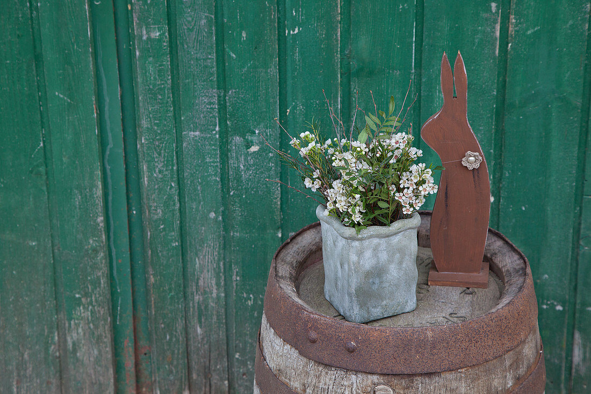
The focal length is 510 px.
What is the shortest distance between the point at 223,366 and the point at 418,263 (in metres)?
1.02

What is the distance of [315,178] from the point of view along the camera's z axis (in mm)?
1236

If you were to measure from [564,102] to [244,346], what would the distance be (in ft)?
4.78

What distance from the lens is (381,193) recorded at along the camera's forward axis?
1.15 m

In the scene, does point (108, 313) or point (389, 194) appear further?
point (108, 313)

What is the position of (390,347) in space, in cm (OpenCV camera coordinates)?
(19, 30, 102)

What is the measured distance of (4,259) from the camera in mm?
1952

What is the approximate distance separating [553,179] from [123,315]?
1664 mm

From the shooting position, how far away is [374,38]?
1.74 meters

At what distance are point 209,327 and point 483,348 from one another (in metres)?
1.25

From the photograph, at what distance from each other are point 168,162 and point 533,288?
128 cm

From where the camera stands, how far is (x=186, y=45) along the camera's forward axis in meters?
1.81

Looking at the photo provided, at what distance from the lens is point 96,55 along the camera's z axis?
5.96 ft

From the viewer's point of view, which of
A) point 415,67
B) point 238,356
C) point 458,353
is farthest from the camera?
point 238,356

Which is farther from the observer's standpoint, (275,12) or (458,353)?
(275,12)

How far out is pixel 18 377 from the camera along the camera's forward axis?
2033mm

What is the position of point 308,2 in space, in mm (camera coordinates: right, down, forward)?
(43, -658, 1739)

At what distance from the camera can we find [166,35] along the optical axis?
5.91 feet

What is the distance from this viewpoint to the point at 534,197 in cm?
176

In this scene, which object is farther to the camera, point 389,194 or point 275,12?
point 275,12

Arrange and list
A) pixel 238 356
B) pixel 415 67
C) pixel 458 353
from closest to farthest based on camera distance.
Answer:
1. pixel 458 353
2. pixel 415 67
3. pixel 238 356

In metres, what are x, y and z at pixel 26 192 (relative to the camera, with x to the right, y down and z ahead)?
(-1.00, -0.02, 1.91)

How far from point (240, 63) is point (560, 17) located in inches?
41.4
